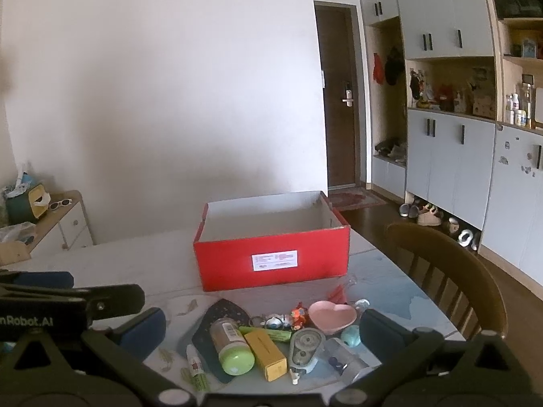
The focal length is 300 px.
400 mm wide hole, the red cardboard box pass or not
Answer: yes
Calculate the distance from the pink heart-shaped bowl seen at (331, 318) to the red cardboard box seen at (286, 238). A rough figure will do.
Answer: 148 mm
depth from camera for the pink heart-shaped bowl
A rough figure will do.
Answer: 424 mm
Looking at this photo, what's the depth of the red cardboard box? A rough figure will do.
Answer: 488 mm
